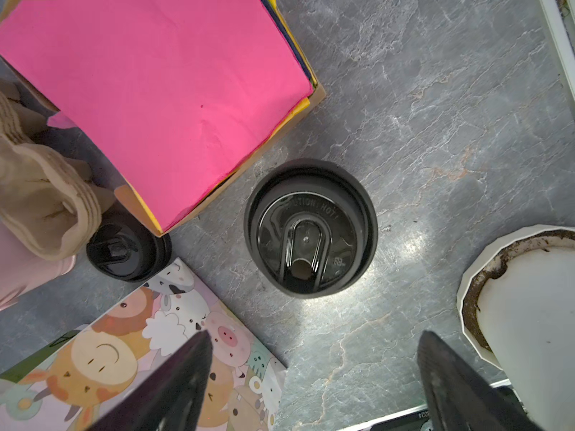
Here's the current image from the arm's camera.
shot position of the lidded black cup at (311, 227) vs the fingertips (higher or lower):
higher
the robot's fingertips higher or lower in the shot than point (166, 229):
lower
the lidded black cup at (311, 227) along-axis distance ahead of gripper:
63 mm
